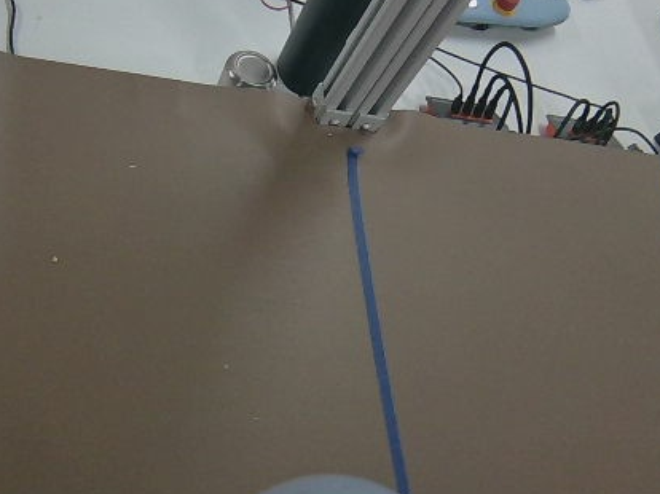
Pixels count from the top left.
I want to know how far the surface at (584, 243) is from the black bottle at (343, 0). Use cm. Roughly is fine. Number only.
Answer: 34
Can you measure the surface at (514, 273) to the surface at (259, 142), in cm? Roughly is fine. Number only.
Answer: 27
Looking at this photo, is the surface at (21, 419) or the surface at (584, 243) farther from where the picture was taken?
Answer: surface at (584, 243)
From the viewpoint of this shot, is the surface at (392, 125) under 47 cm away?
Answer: nope
